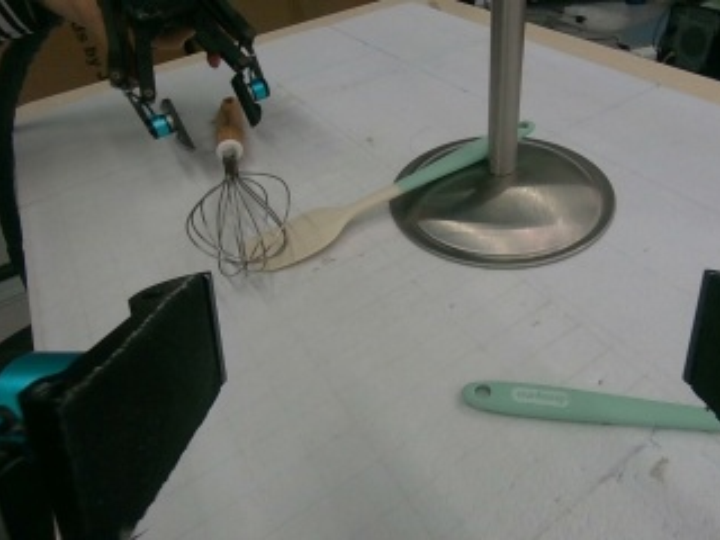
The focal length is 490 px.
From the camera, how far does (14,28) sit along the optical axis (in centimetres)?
41.4

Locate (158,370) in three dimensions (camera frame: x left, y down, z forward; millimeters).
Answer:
(29, 15, 74)

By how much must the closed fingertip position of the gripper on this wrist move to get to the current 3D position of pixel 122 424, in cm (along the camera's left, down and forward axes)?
(4.9, 1.4, -4.5)

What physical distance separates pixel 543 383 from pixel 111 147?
0.42 meters

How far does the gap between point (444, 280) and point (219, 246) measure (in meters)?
0.15

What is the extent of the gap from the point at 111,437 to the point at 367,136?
37.0 centimetres

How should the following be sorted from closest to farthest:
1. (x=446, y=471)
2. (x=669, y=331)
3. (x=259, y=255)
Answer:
(x=446, y=471)
(x=669, y=331)
(x=259, y=255)

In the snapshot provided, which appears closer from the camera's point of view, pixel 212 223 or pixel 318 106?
pixel 212 223

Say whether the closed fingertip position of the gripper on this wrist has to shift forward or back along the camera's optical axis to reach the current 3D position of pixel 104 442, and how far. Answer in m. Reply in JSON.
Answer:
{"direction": "back", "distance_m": 0.049}

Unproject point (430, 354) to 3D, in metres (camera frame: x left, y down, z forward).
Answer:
(-0.035, 0.042, 0.240)

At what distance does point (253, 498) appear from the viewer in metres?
0.20

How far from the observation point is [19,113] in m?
0.54

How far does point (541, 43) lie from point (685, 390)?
42.6 cm

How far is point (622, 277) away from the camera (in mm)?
255

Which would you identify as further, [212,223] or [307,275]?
[212,223]

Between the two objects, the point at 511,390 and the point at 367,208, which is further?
the point at 367,208

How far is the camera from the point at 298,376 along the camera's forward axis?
24.2 centimetres

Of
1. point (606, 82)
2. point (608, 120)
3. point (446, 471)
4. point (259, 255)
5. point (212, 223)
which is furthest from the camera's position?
point (606, 82)

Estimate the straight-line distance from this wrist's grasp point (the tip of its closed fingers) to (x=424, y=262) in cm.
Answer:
17.7

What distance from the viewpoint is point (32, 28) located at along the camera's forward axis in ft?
1.38

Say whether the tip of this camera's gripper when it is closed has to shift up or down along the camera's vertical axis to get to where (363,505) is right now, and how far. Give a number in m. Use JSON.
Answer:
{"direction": "down", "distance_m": 0.087}

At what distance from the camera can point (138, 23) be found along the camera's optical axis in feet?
1.15

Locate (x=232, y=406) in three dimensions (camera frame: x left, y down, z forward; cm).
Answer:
(5.9, 6.4, 23.6)

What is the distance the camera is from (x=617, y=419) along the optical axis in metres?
0.20

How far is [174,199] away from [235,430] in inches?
8.33

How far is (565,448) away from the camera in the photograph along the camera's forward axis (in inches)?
7.67
